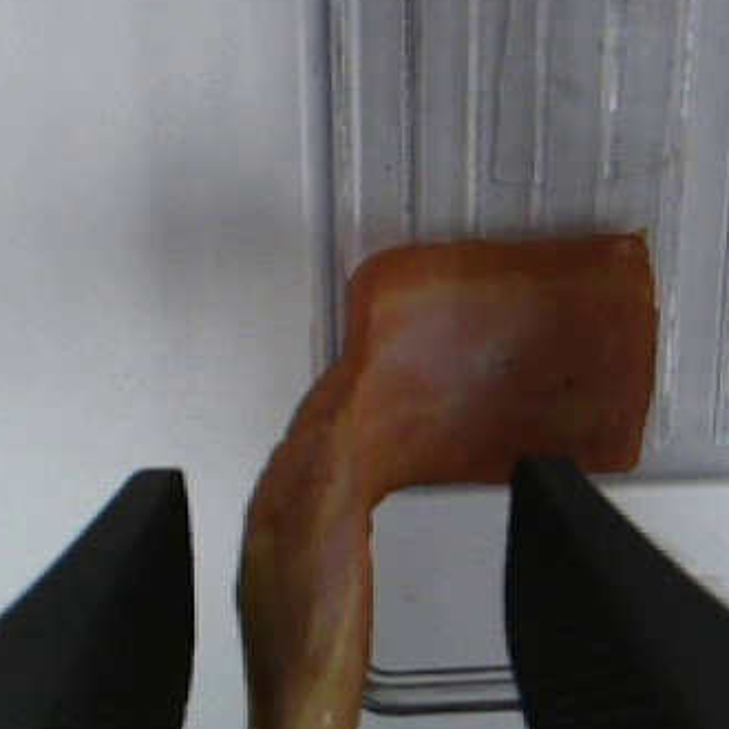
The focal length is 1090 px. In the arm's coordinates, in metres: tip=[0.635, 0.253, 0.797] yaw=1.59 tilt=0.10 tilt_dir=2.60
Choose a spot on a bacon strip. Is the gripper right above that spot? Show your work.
Bacon strip: pixel (456, 392)
Where the gripper would land: (339, 540)
Gap right in the image ≈ 0.025 m
Gap up in the image ≈ -0.008 m, ignoring height (the point only appears above the landing spot because of the viewpoint)
Image right, in the arm's axes = (cos(yaw), sin(yaw)) = (cos(1.59), sin(1.59)) = (-0.019, 1.000)
Image up, in the arm's axes = (-sin(yaw), cos(yaw)) = (-1.000, -0.019)
Move = gap right * image right + gap up * image up = 0.025 * (-0.019, 1.000) + (-0.008) * (-1.000, -0.019) = (0.008, 0.025) m
Target = tip + move = (0.635, 0.253) + (0.008, 0.025) = (0.643, 0.278) m
Length of the move = sqrt(0.008^2 + 0.025^2) = 0.026 m
Lined up (within 0.02 m)? 0.026 >= 0.02, so no
